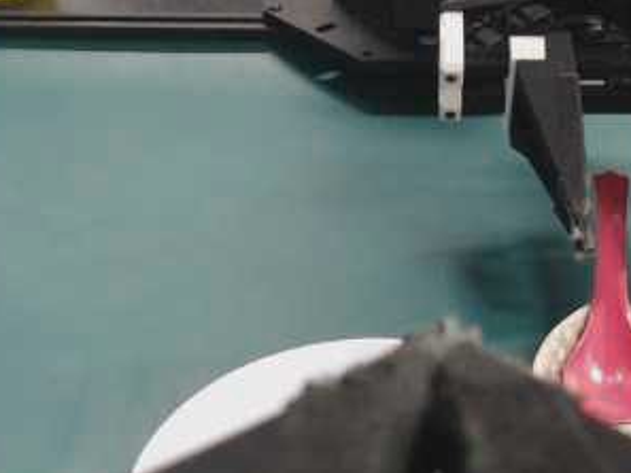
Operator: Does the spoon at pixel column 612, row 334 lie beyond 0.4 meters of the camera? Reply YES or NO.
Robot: YES
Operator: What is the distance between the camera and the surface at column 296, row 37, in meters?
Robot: approx. 0.828 meters
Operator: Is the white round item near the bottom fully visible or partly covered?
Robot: Partly covered
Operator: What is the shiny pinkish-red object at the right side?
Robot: A spoon
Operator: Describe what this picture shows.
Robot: A teal surface with a white round dish partly hidden by a dark gripper at the bottom, a pinkish-red spoon resting in a pale bowl on the right, and black robotic equipment at the top.
